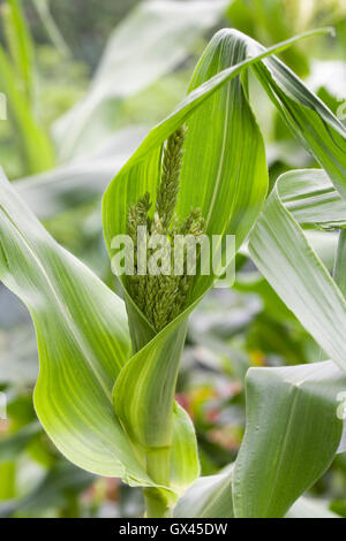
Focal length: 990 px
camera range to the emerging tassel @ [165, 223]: 26.8 inches
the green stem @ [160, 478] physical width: 0.8 inches
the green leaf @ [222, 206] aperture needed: 4.2 inches
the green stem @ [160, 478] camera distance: 31.0 inches
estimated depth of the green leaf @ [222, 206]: 28.7 inches
